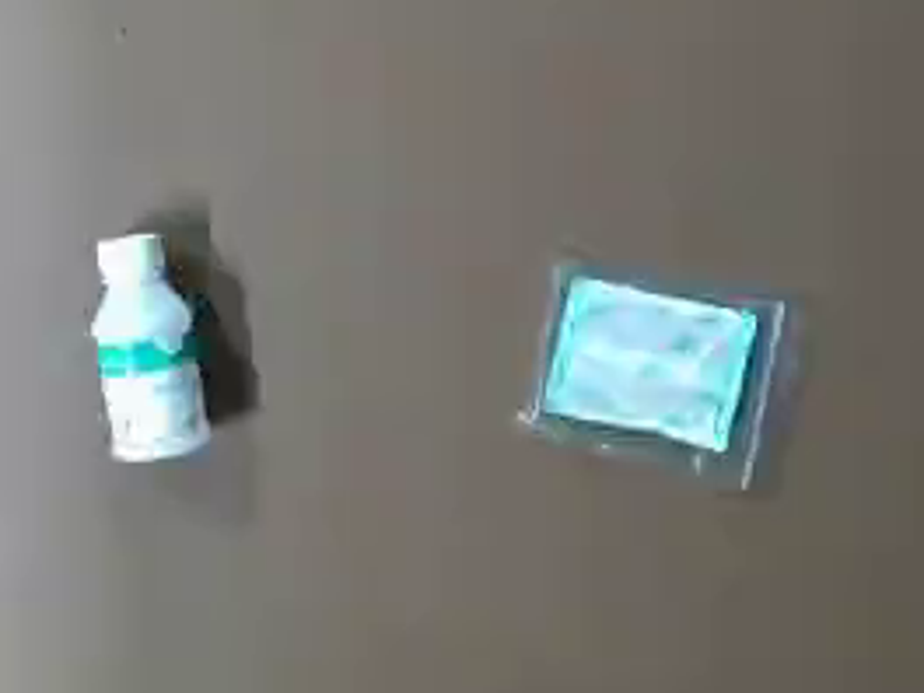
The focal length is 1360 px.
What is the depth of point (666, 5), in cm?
62.3
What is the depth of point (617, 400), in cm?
64.4
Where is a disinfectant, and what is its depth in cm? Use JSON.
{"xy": [148, 351], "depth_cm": 60.1}
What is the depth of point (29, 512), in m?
0.652
